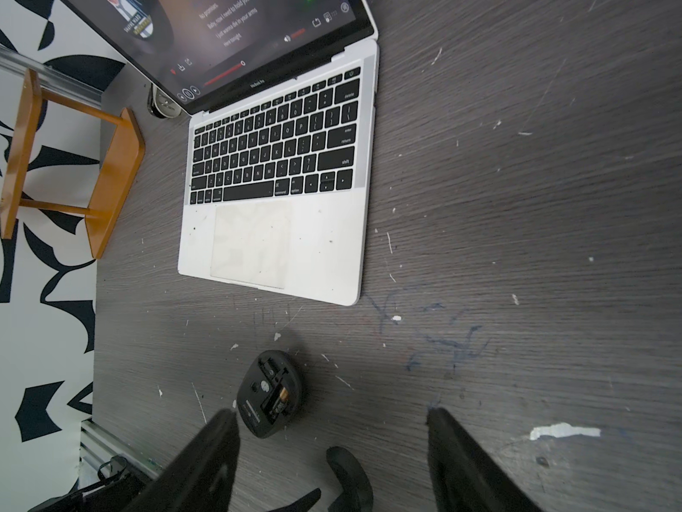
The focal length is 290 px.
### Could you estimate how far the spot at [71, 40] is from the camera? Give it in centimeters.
56.4 cm

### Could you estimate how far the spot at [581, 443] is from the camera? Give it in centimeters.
16.1 cm

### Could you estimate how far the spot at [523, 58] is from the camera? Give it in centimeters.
18.9 cm

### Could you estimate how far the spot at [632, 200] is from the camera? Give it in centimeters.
15.6 cm

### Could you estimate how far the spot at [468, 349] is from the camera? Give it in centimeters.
19.6 cm

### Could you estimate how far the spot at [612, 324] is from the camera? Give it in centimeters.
15.7 cm

